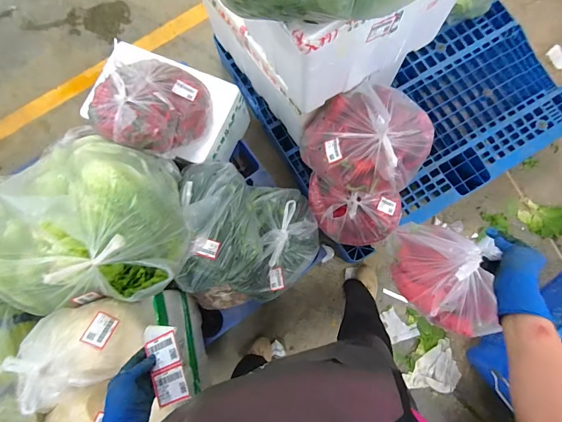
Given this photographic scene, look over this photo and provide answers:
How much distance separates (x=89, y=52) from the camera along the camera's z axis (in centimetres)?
164.1

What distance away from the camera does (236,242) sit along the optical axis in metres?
1.005

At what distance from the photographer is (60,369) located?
2.222 ft

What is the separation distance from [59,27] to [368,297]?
6.042ft

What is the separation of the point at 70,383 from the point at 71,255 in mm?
250

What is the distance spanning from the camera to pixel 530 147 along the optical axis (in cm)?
127.0

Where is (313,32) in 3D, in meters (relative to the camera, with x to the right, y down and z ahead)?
(0.064, -0.345, 0.657)

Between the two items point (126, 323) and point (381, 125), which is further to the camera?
point (381, 125)

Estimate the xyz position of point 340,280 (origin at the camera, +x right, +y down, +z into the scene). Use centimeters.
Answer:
(24.1, 27.8, 135.4)

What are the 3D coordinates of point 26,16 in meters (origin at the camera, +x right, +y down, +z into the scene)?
(-1.204, -0.922, 1.655)

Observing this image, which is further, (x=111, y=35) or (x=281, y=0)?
(x=111, y=35)

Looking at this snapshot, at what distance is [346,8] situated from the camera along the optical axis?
54.1 cm

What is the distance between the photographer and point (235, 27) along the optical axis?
3.462ft

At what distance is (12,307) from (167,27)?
138.3cm

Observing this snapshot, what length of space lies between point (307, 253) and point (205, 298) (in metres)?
0.371

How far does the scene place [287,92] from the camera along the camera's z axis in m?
0.994

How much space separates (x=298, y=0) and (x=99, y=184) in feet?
1.802

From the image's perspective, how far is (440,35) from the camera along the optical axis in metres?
1.376

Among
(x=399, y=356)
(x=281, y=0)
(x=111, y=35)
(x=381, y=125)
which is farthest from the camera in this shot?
(x=111, y=35)

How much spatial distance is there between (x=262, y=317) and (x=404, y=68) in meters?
1.146

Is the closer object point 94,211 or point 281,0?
point 281,0

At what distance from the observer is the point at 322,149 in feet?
3.293

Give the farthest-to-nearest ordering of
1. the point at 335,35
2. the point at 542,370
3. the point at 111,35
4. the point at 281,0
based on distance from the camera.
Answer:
the point at 111,35
the point at 335,35
the point at 281,0
the point at 542,370
